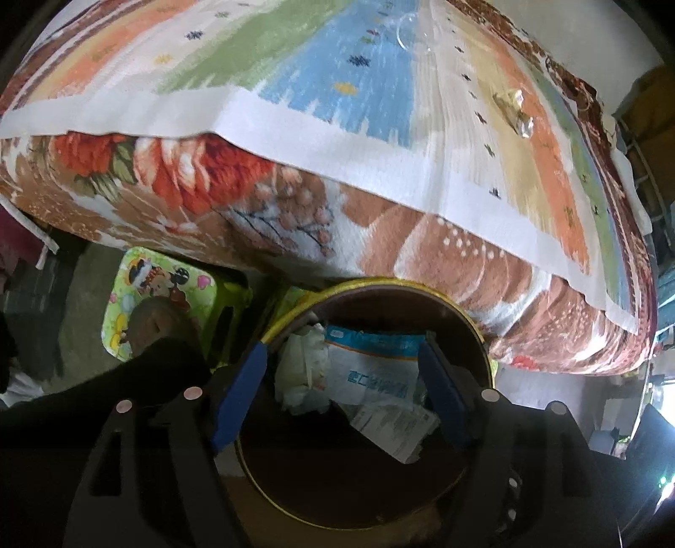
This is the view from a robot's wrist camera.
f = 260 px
Camera distance of pixel (x=126, y=309)? Give it in inches. Digits only. 13.8
Is pixel (x=206, y=91) located more distant from the camera compared to pixel (x=145, y=200)? Return a boolean. False
Give me the depth of pixel (x=393, y=272). Give it in inches. Digits only. 7.9
How far apart, point to point, are pixel (x=206, y=91) and pixel (x=393, y=272)? Give it in inches. Digits only. 8.0
What's the range from the camera to pixel (x=481, y=138)? Give it in inches. Digits only. 7.8
